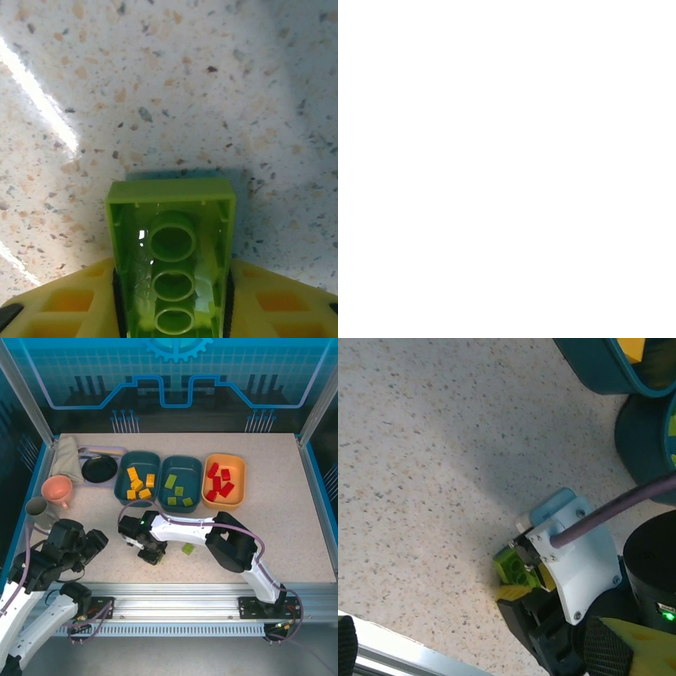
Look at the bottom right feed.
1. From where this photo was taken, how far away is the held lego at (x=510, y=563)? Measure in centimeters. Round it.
Approximately 30 cm
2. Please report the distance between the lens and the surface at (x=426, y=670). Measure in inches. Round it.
Approximately 11 in
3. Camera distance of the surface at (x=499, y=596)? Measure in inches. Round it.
Approximately 12 in
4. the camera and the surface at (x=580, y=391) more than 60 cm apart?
No
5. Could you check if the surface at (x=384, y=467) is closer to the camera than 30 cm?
Yes
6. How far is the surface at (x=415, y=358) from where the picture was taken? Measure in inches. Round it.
Approximately 10 in
